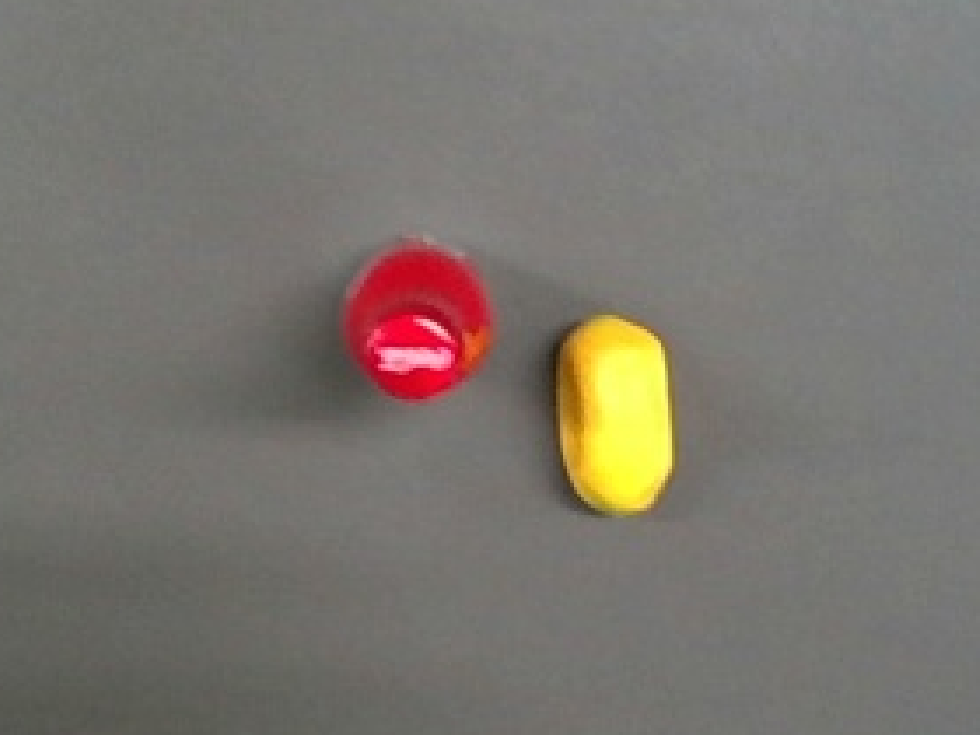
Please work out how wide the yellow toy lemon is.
I'd say 1.8 in.
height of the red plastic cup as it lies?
It stands 7.3 in high.
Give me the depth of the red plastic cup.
15.5 in, roughly.
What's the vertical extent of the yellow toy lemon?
It's 1.9 in tall.
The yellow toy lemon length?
Roughly 3.1 in.
